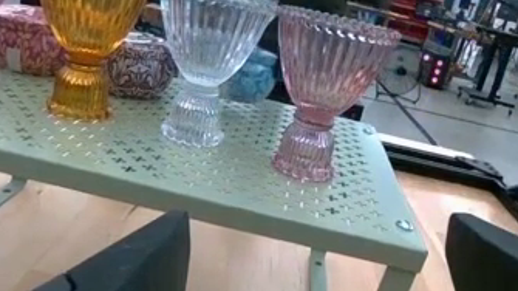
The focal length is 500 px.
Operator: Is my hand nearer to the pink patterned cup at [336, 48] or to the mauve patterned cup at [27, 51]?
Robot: pink patterned cup
